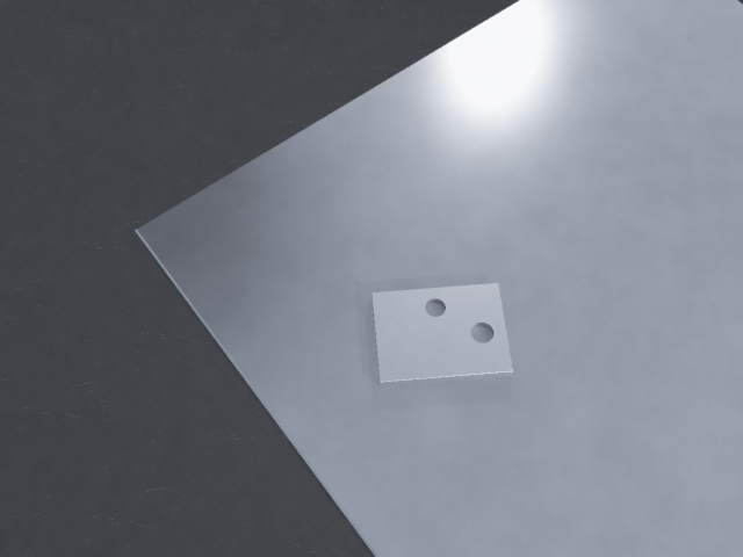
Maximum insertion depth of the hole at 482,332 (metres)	0.009 metres
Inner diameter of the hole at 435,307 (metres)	0.018 metres
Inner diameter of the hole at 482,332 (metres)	0.020 metres
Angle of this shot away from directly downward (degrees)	28 deg
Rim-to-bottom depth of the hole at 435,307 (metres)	0.009 metres
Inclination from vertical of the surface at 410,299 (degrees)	90 deg
